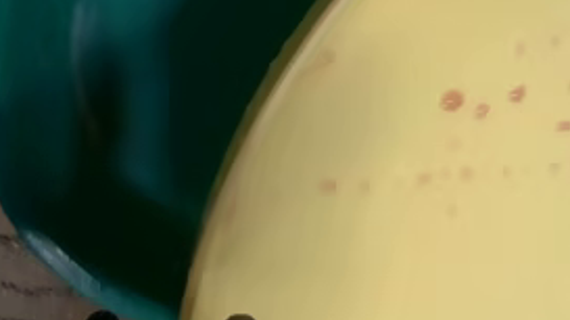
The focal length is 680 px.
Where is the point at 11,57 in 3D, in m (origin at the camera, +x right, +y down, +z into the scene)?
(-0.040, -0.015, 0.094)

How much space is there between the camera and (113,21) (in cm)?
9.8

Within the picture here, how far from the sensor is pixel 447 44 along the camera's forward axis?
0.351 feet

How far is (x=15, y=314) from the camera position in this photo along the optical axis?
0.406ft

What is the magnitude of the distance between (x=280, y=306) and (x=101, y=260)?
0.030m

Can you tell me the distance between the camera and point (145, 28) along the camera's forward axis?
0.100 metres

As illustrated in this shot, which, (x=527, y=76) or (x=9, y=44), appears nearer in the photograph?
(x=9, y=44)

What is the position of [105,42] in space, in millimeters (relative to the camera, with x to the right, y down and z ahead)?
(-27, -18, 99)

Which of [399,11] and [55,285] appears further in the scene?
[55,285]

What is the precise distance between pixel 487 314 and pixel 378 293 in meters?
0.025

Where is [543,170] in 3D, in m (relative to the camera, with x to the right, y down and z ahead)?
(0.043, 0.001, 0.125)

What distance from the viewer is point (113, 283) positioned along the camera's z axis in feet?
0.359

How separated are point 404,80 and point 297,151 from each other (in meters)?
0.020

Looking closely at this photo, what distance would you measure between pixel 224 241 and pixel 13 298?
48 millimetres

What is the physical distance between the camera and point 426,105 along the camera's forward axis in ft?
0.361

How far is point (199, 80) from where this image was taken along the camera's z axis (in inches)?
4.15

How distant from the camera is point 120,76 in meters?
0.102

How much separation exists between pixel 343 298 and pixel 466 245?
24mm

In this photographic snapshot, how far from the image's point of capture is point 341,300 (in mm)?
116

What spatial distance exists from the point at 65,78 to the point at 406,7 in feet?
0.169
